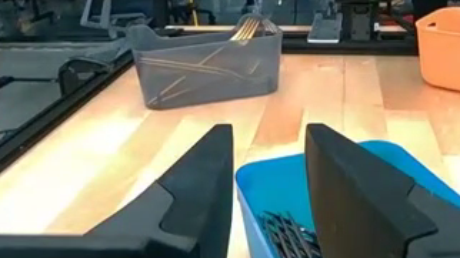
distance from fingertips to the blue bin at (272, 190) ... 236 millimeters
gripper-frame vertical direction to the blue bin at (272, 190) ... down
